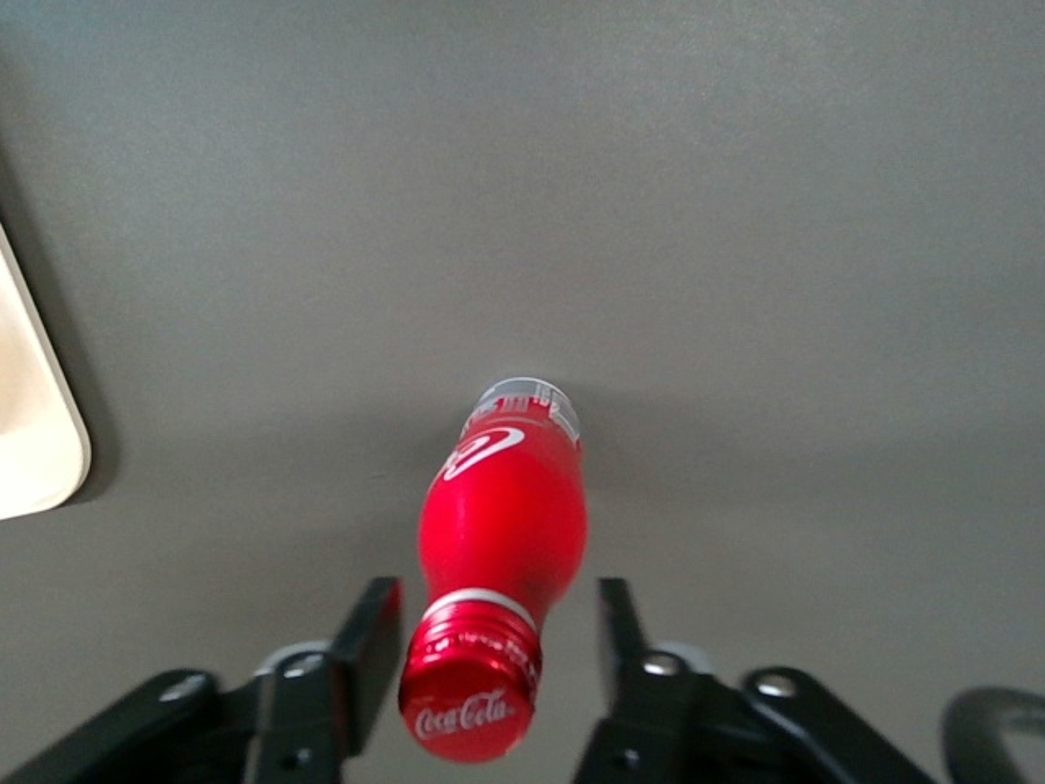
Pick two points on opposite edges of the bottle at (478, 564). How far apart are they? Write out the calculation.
True size ~ 3.7 cm
Edge pixels: (420, 546), (564, 591)
Apparent size = sqrt((564 - 420)**2 + (591 - 546)**2) = 151 px
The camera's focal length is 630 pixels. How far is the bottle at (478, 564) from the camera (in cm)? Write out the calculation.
Depth = focal length * true size / apparent size = 630 * 3.7 / 151 = 15.4 cm
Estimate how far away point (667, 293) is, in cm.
27.3
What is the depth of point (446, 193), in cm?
26.7
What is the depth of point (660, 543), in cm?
29.8
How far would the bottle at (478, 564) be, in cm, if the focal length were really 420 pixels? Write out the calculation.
Depth = focal length * true size / apparent size = 420 * 3.7 / 151 = 10.3 cm
